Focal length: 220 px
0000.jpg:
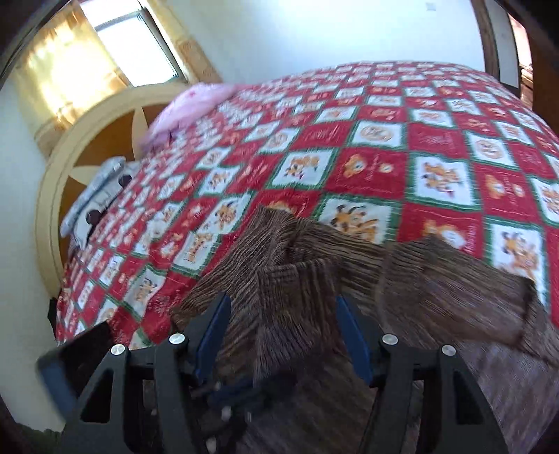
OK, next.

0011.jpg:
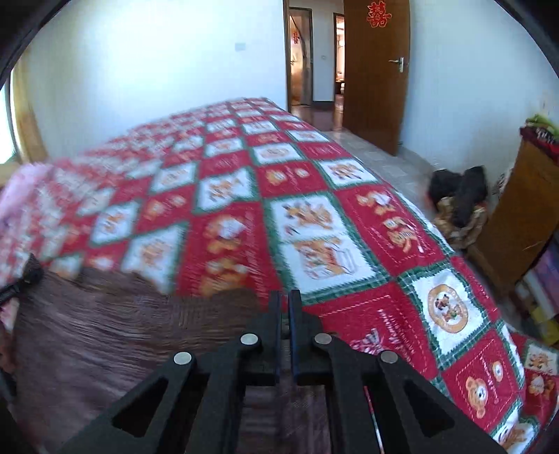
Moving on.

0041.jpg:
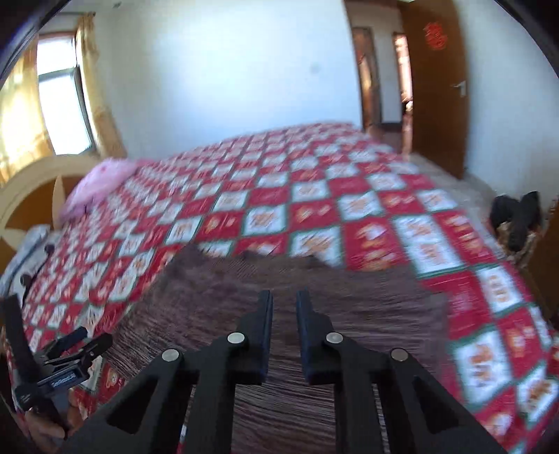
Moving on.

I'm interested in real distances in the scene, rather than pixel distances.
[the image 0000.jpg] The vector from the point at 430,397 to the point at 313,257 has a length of 5.9 inches.
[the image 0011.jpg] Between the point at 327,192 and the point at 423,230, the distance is 5.3 inches.
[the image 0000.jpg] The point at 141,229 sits 16.2 inches from the camera.
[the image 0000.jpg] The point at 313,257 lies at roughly 7.4 inches from the camera.
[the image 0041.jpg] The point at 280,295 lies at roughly 10.8 inches from the camera.
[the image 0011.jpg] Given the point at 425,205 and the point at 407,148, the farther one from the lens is the point at 407,148.
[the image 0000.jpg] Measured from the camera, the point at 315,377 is 5.1 inches away.
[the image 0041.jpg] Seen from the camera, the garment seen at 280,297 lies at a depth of 10.7 inches.
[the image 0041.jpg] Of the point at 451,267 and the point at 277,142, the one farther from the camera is the point at 277,142.
